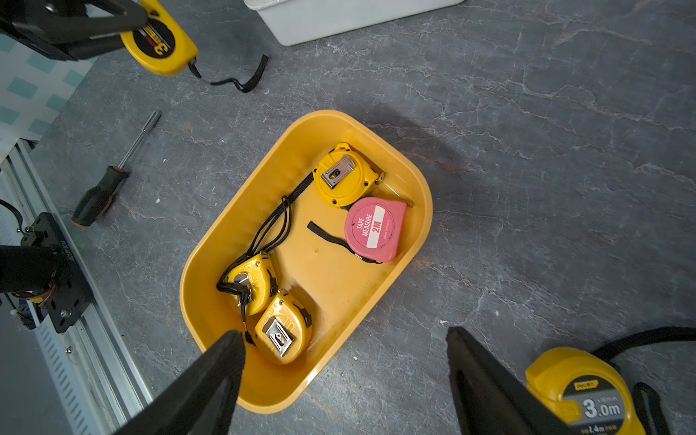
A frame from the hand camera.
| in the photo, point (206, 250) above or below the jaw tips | above |
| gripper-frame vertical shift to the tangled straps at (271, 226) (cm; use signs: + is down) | +6.1 |
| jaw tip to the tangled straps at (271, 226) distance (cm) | 22.2 |
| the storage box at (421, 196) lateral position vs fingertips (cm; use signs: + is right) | +6.3 |
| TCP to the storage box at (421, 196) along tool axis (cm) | 12.1 |
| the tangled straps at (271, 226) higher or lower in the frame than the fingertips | higher |
